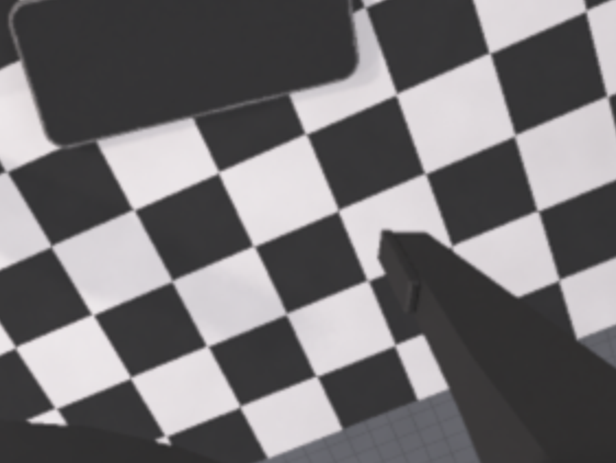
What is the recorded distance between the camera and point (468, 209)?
0.415 m

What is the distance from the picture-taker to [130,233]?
14.81 inches

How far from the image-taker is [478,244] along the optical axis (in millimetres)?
428

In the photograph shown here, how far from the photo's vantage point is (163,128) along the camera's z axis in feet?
1.156

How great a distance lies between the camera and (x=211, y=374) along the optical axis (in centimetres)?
43.1

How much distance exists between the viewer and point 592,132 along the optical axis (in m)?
0.409

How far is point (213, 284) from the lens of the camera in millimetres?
402

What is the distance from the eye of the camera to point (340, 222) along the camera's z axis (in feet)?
1.318
